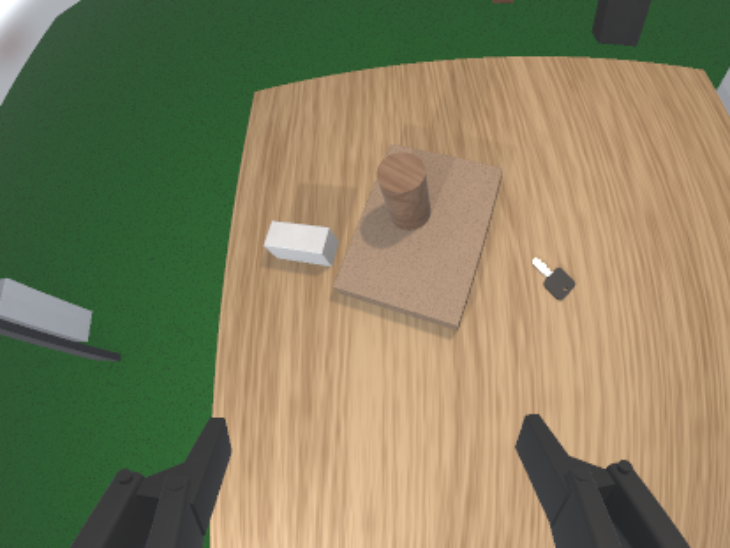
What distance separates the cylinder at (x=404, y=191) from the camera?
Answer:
31.5 cm
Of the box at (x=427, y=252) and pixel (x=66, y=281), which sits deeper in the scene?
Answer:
pixel (x=66, y=281)
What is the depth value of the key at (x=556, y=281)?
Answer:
35.2 cm
